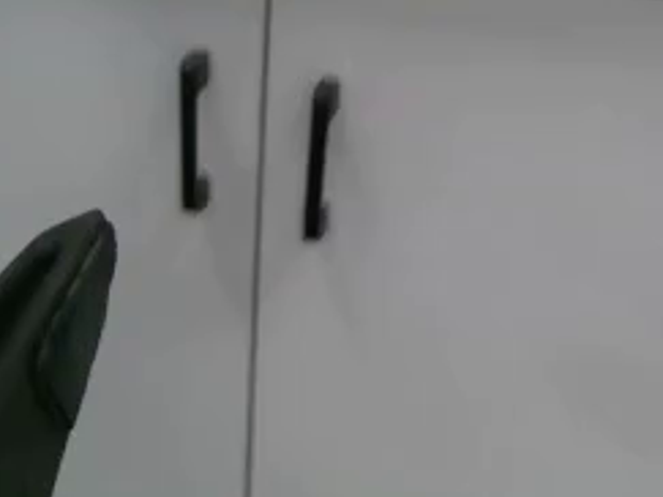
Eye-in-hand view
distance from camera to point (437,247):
547mm
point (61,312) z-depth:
106mm
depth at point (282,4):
501mm
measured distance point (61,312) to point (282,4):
420mm
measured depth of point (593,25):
461mm
